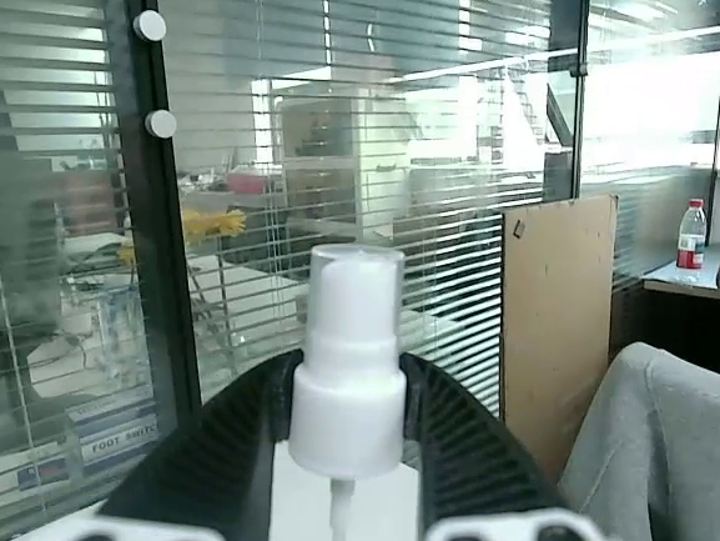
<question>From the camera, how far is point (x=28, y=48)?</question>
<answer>515 mm</answer>
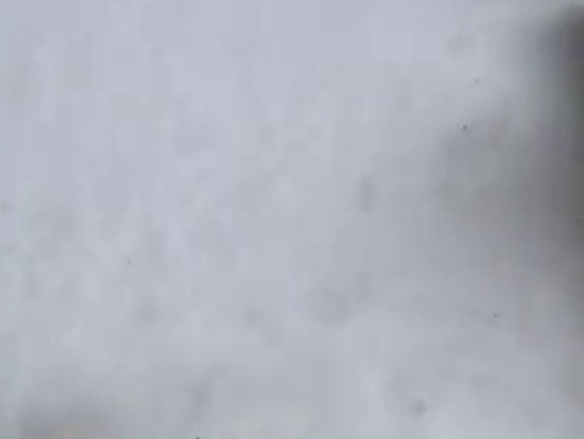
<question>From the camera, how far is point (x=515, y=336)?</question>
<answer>202 mm</answer>
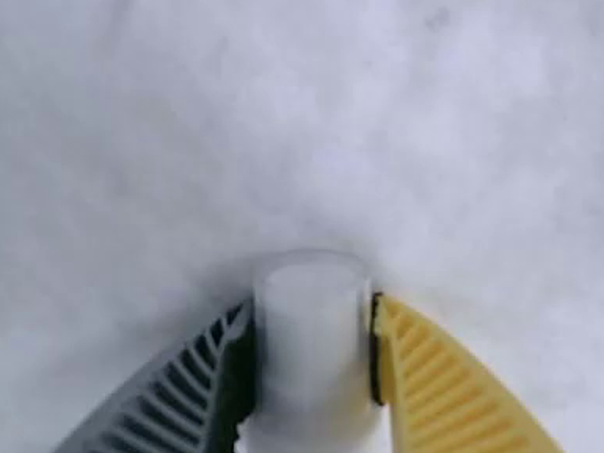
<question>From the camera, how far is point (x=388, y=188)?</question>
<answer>126 mm</answer>
